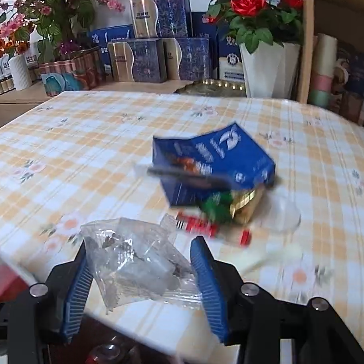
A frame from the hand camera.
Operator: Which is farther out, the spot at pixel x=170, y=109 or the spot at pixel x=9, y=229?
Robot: The spot at pixel x=170, y=109
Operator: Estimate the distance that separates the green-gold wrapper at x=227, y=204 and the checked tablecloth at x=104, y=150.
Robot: Roughly 25.2cm
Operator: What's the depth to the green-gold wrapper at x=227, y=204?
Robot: Roughly 26.3cm
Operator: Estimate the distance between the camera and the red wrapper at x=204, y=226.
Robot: Roughly 26.5cm
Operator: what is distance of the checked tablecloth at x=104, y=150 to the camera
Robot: Roughly 41.4cm
